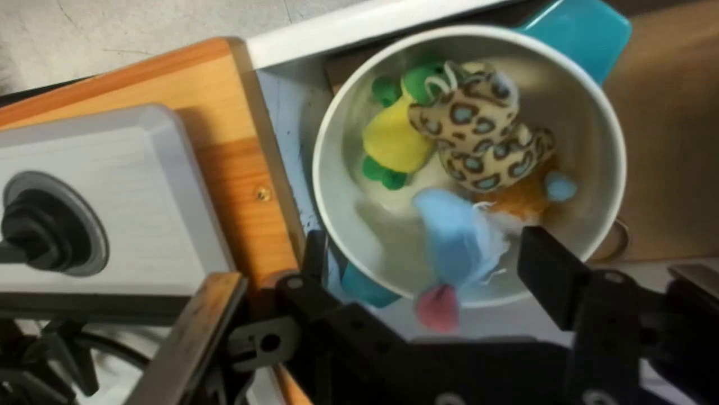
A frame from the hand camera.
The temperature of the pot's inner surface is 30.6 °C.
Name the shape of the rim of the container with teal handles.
Round
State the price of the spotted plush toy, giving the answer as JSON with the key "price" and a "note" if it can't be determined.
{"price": null, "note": "The price can't be told from the photo."}
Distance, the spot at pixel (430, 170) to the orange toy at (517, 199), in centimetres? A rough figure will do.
4 cm
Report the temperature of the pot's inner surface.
30.6 °C
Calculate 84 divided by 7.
12
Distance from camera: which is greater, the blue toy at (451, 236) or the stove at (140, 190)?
the blue toy
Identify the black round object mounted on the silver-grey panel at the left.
It is a control knob.
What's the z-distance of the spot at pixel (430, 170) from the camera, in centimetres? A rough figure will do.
21 cm
